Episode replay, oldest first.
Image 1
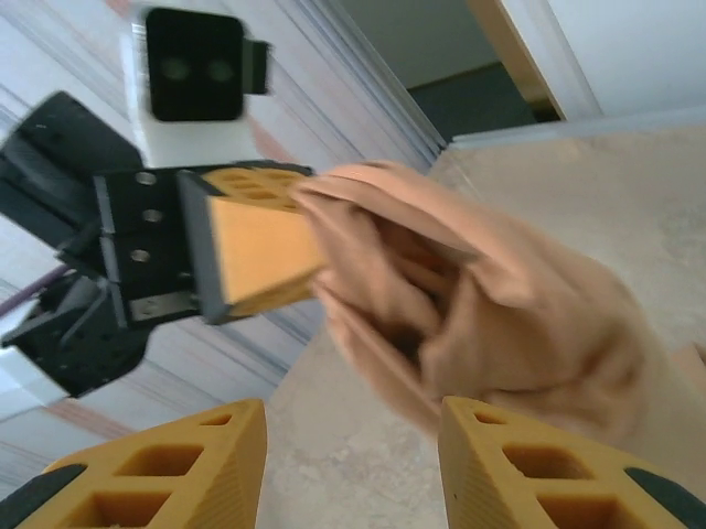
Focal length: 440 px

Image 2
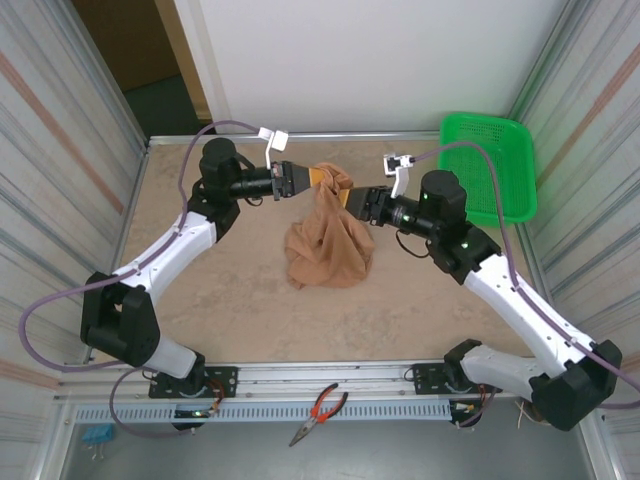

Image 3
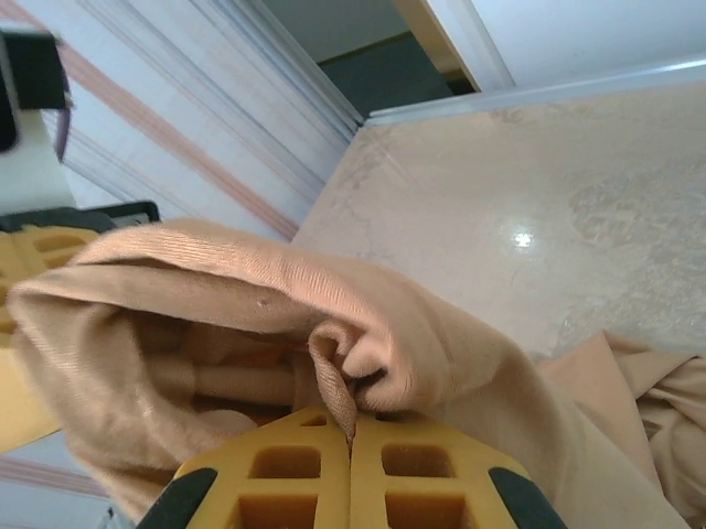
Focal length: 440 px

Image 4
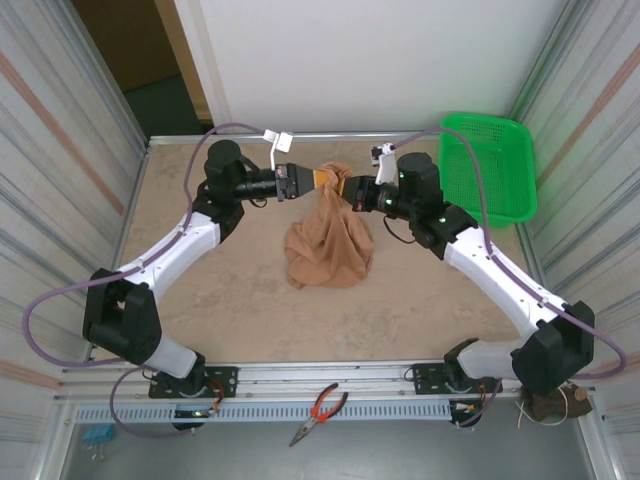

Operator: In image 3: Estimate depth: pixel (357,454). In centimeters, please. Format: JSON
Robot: {"answer_cm": 6.8}
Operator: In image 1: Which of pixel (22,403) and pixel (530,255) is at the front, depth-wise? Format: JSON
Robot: {"answer": "pixel (530,255)"}
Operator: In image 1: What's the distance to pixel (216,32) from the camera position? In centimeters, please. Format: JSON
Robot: {"answer_cm": 17.2}
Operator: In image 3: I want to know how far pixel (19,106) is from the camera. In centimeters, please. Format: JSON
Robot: {"answer_cm": 13.1}
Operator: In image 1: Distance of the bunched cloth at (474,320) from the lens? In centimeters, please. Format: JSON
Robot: {"answer_cm": 12.2}
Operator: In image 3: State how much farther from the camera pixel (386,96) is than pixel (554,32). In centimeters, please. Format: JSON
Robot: {"answer_cm": 194.1}
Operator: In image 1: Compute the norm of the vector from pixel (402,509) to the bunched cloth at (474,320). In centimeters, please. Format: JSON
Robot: {"answer_cm": 41.1}
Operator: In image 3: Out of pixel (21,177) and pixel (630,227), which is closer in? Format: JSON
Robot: {"answer": "pixel (21,177)"}
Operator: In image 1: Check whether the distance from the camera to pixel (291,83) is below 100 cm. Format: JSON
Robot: {"answer": true}
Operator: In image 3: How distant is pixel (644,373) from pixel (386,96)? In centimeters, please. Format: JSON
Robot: {"answer_cm": 244.4}
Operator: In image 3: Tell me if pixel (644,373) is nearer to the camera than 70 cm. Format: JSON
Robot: {"answer": true}
